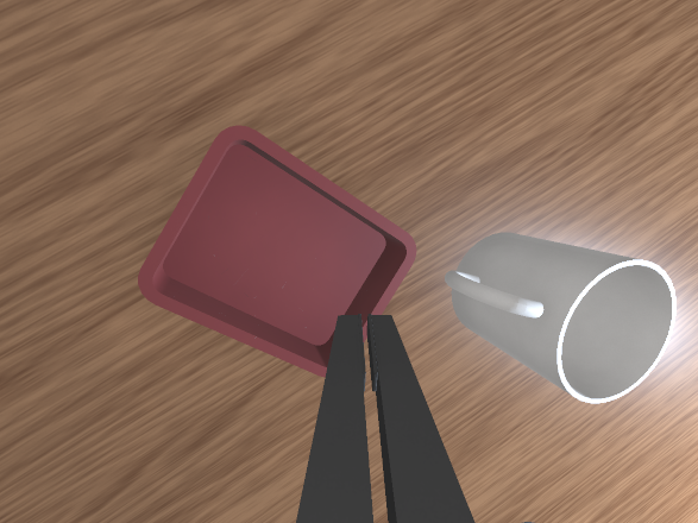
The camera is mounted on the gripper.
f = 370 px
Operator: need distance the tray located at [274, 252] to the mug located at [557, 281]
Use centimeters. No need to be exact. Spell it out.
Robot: Seventeen centimetres
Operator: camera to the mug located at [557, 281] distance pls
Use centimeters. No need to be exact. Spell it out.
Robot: Twenty-one centimetres
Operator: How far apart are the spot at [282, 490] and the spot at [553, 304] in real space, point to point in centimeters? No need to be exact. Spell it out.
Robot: Twenty-four centimetres
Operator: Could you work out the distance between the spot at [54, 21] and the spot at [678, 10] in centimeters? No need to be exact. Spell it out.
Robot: Forty-three centimetres
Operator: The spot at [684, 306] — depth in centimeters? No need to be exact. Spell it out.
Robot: Thirty-eight centimetres
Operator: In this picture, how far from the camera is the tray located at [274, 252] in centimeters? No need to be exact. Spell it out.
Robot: Twenty-four centimetres
